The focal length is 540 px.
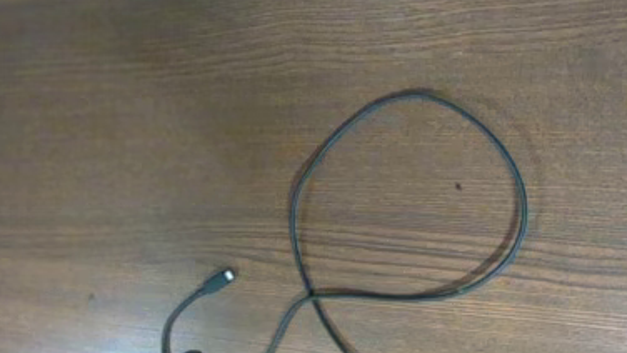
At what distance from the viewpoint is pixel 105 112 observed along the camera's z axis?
54.5 cm

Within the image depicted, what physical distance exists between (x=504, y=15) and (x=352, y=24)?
0.390 ft

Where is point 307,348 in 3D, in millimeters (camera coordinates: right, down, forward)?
(-4, 143, 446)

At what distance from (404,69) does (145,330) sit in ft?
1.105

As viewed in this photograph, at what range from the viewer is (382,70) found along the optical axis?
0.426 metres

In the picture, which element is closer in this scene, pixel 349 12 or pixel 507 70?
pixel 507 70

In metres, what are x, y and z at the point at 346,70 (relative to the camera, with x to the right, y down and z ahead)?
(0.027, -0.086, 0.440)

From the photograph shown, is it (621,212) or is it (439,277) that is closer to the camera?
(621,212)

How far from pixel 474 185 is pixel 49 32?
1.518ft

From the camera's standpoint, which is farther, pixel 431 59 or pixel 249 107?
pixel 249 107

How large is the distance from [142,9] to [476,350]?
427 millimetres

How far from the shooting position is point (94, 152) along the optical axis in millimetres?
550

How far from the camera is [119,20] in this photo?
1.777ft

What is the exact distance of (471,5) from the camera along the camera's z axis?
0.399 m

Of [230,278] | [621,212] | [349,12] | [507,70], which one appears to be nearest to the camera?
[621,212]

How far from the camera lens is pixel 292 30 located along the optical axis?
0.461m

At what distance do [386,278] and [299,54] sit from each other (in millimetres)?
199

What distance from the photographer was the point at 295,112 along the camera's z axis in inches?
18.02

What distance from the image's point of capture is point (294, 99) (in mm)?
458

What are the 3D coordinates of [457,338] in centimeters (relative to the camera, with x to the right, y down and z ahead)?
(10.8, 12.1, 39.5)

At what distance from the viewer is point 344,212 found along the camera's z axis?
43.6 centimetres

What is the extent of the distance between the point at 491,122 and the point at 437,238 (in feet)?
0.313

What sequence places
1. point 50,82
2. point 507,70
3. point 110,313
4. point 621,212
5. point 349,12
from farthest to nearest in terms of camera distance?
1. point 50,82
2. point 110,313
3. point 349,12
4. point 507,70
5. point 621,212
